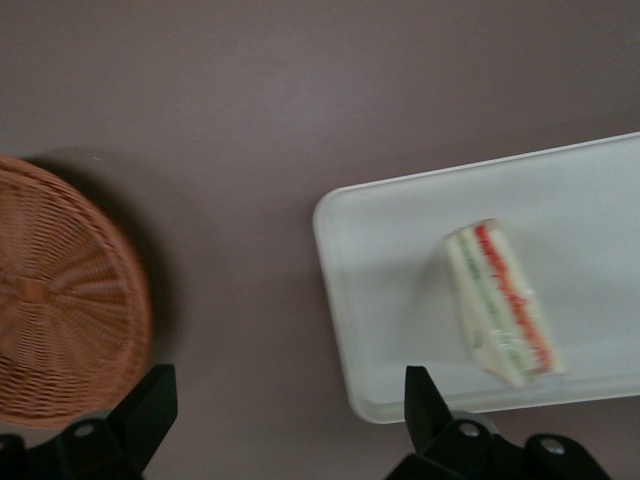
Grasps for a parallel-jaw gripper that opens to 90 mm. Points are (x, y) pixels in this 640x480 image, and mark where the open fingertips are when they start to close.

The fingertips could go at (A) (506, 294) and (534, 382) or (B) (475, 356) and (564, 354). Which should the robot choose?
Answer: B

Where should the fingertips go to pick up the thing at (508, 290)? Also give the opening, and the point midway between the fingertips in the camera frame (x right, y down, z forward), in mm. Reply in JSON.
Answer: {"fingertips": [[470, 326], [571, 352]], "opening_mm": 87, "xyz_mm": [166, 79, 323]}

